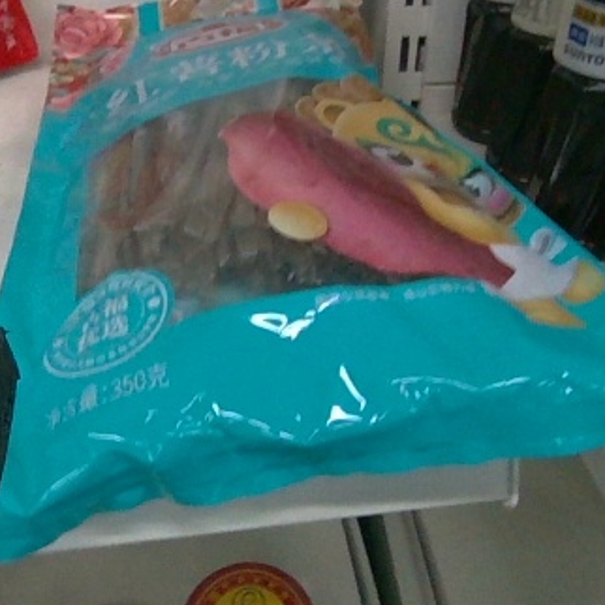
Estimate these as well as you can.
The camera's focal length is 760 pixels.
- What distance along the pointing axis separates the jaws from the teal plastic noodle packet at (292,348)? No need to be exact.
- approx. 4 in
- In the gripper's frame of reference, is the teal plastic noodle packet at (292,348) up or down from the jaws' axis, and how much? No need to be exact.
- 3 in down
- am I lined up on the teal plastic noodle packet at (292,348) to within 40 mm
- no
